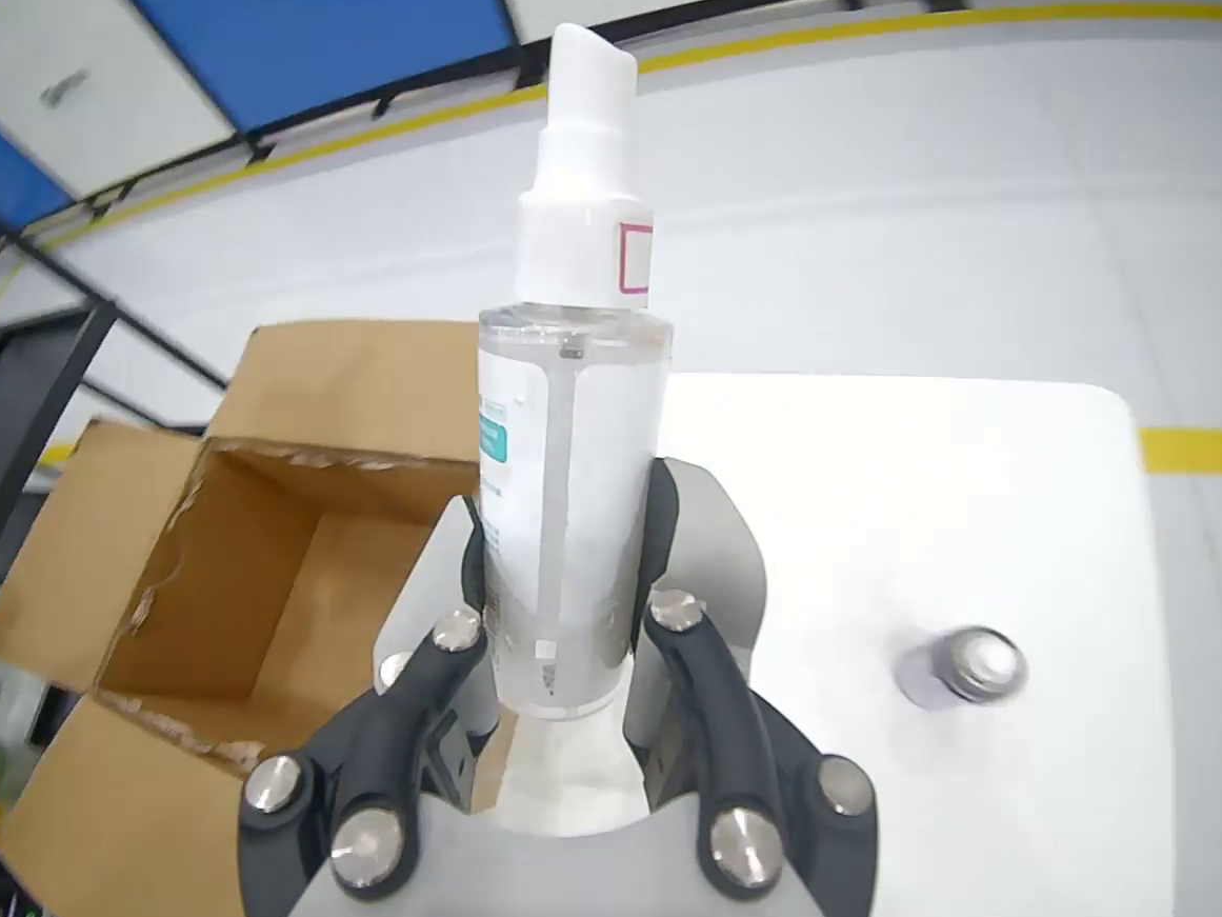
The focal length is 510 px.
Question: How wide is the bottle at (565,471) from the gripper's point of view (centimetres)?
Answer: approximately 3.6 cm

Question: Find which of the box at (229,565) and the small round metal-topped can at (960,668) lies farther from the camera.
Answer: the box

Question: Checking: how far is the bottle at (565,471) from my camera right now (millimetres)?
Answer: approximately 96 mm

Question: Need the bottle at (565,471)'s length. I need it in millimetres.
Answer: approximately 140 mm

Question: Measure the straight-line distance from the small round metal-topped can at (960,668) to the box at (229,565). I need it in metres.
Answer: approximately 0.586 m

